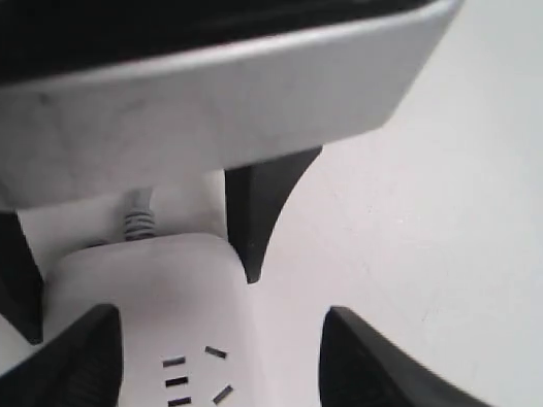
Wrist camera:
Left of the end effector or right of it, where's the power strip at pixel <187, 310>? left
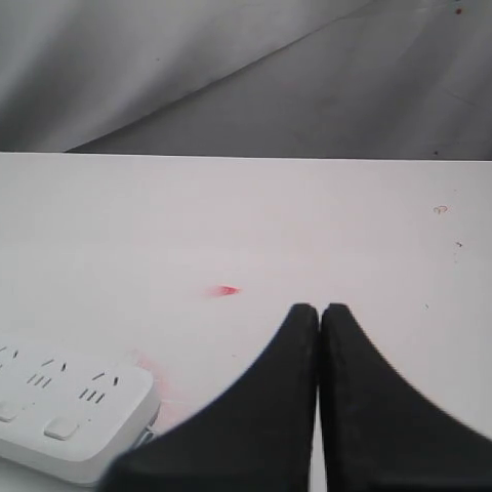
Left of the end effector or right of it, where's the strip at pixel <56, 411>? left
